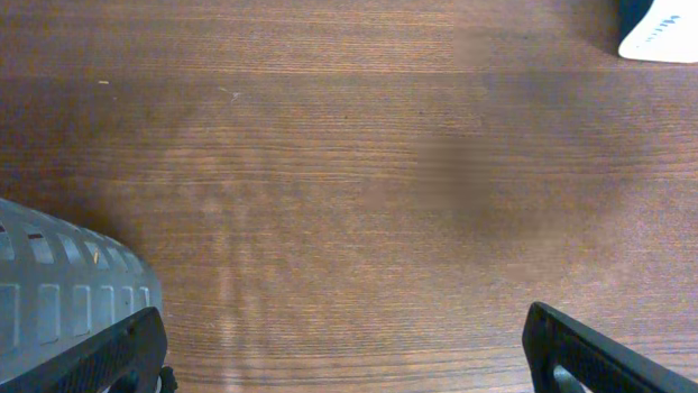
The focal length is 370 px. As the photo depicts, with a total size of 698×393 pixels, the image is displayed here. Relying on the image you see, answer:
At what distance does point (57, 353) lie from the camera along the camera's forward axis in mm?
155

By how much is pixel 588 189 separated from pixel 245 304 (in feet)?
1.012

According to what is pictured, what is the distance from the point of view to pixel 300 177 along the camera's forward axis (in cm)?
32.0

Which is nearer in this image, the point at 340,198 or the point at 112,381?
the point at 112,381

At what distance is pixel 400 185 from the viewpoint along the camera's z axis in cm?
31.7

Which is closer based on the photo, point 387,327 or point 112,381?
point 112,381

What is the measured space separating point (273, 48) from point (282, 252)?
0.635 feet

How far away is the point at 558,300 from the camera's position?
295mm

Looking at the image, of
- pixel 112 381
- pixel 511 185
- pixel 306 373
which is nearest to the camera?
pixel 112 381

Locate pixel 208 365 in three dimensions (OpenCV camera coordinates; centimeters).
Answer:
(-11.2, 13.4, 28.6)

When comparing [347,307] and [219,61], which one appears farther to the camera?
[219,61]

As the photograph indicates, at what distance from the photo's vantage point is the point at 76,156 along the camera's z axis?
1.068 feet

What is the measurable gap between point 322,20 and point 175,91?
0.156 m

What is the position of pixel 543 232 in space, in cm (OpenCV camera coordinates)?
(16.5, 3.1, 30.7)

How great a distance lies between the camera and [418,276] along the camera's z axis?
30.0cm

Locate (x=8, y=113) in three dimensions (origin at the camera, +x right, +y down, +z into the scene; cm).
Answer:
(-31.7, -7.7, 33.5)

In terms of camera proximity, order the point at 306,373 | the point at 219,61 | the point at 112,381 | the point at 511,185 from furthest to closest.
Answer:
the point at 219,61, the point at 511,185, the point at 306,373, the point at 112,381

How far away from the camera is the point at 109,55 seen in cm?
34.9

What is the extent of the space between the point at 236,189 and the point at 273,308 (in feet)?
0.349

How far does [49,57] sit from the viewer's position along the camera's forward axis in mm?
348

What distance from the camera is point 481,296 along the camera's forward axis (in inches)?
11.65

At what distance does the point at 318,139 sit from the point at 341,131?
22 mm

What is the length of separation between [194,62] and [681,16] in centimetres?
41.8
